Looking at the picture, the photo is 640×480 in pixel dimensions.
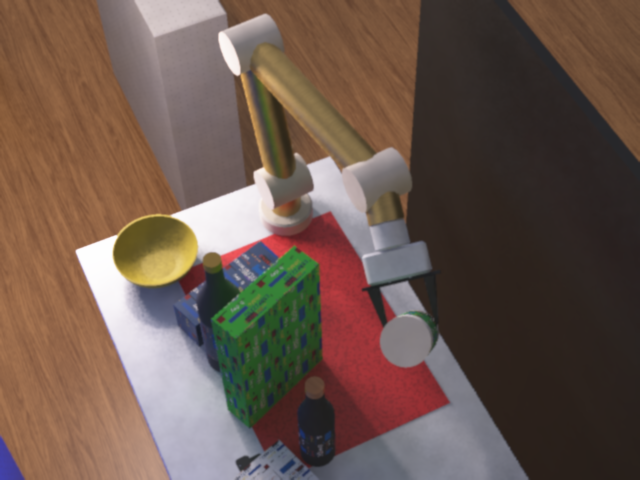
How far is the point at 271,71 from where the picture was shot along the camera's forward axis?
192.8 centimetres

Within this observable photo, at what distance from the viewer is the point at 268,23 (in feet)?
6.418

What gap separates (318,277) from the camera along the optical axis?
1.844 meters

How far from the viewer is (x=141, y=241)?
2.200 metres

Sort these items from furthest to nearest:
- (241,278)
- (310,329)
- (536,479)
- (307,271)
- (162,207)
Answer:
(162,207) > (536,479) > (241,278) > (310,329) > (307,271)

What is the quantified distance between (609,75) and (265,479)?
224.0 centimetres

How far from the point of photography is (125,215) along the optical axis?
11.141ft

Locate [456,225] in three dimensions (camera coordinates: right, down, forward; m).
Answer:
(0.280, -0.030, 2.368)

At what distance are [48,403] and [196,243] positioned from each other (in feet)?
3.605

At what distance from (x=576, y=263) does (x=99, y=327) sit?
5.396ft

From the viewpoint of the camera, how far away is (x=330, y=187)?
90.15 inches

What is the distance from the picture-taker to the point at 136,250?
2.194m

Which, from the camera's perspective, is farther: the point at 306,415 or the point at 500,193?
the point at 500,193

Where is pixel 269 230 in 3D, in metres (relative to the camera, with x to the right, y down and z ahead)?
(-0.097, -0.018, 2.221)

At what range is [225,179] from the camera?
10.705 ft

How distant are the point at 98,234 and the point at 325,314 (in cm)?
141.2

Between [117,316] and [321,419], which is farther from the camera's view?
[117,316]
